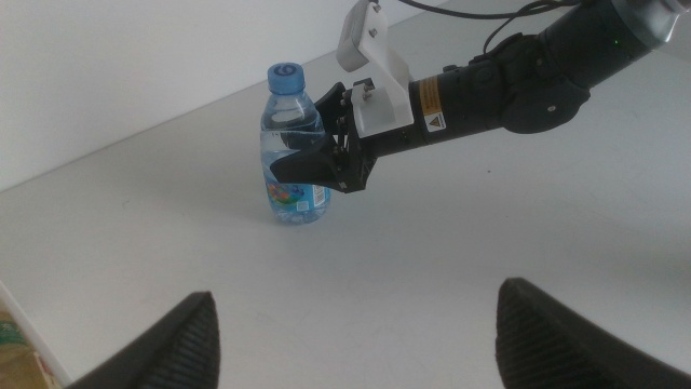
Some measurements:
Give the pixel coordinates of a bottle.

(283, 121)

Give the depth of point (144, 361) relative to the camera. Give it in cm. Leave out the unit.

8.5

